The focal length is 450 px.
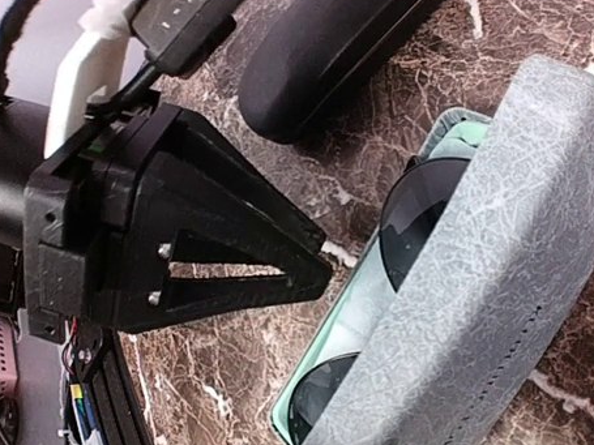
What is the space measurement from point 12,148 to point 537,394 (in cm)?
20.1

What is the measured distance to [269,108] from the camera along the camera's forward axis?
230mm

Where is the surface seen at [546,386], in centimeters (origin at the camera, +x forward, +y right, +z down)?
(13.1, 8.6, 5.6)

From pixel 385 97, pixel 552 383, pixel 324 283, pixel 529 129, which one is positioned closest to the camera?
pixel 529 129

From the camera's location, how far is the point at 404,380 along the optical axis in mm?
82

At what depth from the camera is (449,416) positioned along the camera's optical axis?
94 mm

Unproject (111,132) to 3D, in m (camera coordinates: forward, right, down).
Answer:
(0.139, -0.062, -0.031)

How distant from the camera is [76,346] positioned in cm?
38.6

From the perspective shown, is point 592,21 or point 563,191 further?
point 592,21

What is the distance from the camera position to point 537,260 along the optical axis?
8.3 centimetres

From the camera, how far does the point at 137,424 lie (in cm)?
29.8

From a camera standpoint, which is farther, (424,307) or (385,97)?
(385,97)

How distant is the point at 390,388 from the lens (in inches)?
3.27

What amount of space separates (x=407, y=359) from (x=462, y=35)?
0.559 feet

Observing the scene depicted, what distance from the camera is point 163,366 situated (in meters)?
0.289

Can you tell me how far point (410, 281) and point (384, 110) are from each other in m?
0.146

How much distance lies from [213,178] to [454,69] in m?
0.119
